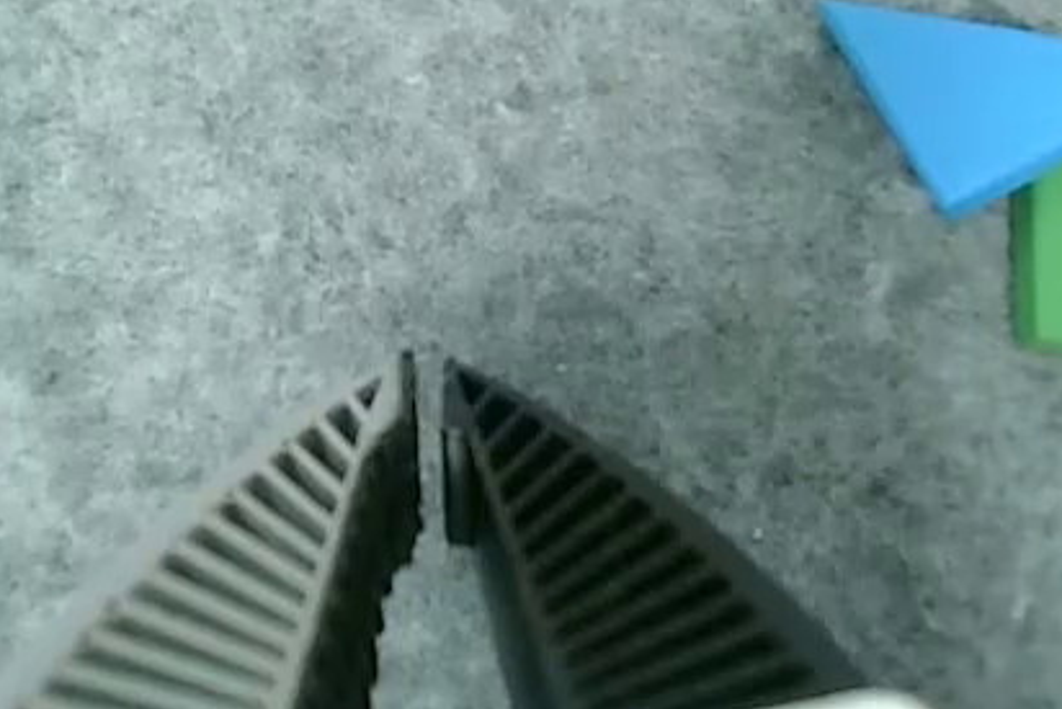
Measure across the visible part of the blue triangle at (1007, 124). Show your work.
Physical size ≈ 2.0 cm
Edge pixels: (996, 196), (1023, 28)
Size in the image = √((1023 − 996)² + (196 − 28)²) = 170 px
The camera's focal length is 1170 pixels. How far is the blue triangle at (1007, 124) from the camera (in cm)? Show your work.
Distance from the camera = focal length × physical size ÷ size in the image = 1170 × 2.0 ÷ 170 = 13.8 cm
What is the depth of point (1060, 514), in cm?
13.9
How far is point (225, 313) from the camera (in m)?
0.144
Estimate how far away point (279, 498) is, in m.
0.104
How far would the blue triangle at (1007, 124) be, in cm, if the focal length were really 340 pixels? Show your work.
Distance from the camera = focal length × physical size ÷ size in the image = 340 × 2.0 ÷ 170 = 4.0 cm
